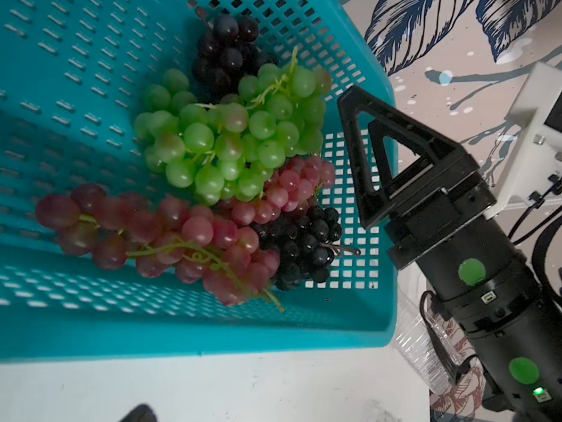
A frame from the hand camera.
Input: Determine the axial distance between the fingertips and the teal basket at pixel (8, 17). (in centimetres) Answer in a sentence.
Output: Looking down the gripper's axis, the fingertips are behind the teal basket at pixel (8, 17) by 15.7 centimetres.
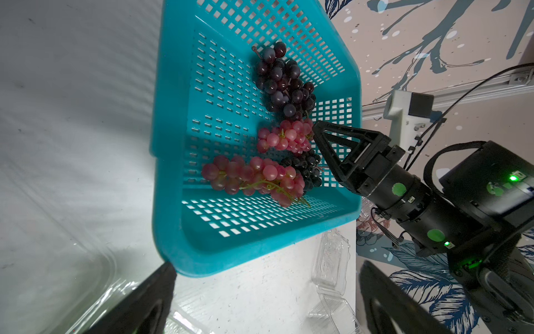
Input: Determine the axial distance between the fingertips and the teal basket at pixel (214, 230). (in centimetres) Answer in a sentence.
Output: Looking down the gripper's axis, the fingertips are behind the teal basket at pixel (214, 230) by 4.0 centimetres.
